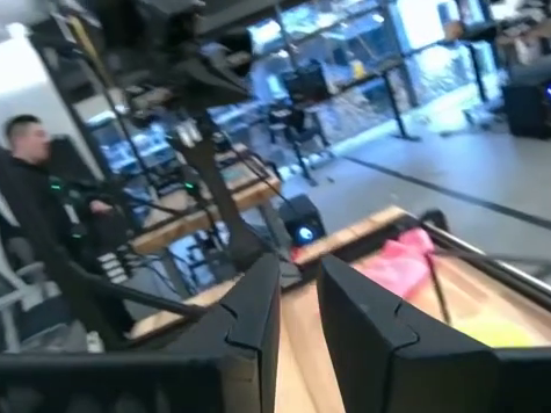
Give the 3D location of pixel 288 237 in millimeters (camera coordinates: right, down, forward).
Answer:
(76, 184, 2277)

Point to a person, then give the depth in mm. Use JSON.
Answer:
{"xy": [30, 161], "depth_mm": 2181}

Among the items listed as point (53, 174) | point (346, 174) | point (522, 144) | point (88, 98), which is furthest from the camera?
point (346, 174)

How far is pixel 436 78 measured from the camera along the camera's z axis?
4751 mm

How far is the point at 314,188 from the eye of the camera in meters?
4.473

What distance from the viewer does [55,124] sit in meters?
3.910

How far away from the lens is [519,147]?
3.236m

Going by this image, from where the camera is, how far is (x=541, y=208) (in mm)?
2318

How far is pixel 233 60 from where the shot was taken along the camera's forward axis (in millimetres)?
474

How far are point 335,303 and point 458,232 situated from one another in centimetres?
263.5

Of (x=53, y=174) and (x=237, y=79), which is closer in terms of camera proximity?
(x=237, y=79)

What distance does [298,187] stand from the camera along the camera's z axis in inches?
185.19

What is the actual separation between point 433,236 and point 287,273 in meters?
0.328

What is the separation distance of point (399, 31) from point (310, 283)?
185.76 inches

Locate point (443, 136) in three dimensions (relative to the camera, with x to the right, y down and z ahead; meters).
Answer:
(1.930, -0.806, 4.346)

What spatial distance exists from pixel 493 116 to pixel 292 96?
2.197 metres

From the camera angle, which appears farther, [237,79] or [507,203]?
[507,203]

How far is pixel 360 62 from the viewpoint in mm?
4708
